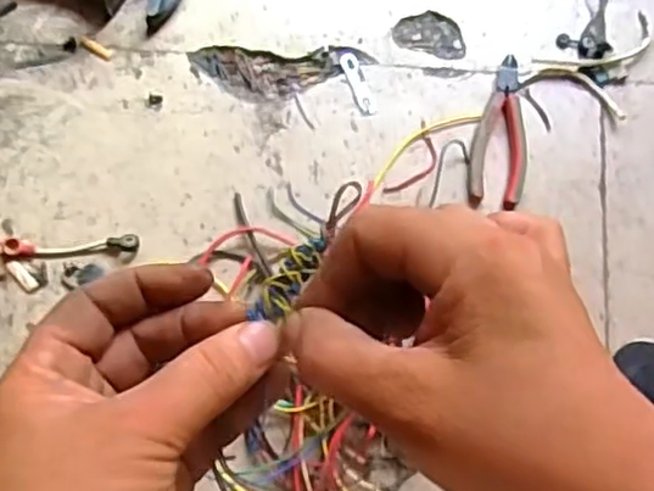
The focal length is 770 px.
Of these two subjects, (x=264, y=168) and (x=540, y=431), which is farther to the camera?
(x=264, y=168)

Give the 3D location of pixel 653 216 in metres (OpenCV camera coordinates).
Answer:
(0.305, -0.026, 0.722)

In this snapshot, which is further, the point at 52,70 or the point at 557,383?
the point at 52,70

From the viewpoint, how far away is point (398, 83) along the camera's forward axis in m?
0.754

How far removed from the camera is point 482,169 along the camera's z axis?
0.723m

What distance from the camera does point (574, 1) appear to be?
781 mm

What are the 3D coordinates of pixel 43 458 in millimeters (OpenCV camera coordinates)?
(-78, 59, 209)

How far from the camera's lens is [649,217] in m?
0.721

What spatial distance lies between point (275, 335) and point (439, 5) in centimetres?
59.9

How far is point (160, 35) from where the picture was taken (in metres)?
0.763

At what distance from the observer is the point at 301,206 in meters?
0.717

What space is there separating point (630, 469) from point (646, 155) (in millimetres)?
603

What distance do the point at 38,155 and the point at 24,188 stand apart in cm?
3.4

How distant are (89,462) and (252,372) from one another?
0.059 m

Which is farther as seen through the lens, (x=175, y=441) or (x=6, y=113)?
(x=6, y=113)

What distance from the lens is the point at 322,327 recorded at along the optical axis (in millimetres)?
233

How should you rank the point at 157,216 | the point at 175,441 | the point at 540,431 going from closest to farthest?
the point at 540,431 < the point at 175,441 < the point at 157,216

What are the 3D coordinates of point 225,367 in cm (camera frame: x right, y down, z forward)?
(-3.1, 3.8, 23.7)

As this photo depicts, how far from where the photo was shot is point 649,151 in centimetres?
74.0

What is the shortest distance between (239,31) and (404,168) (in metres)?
0.213

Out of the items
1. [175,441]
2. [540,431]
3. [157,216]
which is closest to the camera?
[540,431]

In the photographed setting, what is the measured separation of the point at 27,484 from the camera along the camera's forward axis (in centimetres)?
20.3

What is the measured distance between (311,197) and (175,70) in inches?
7.28
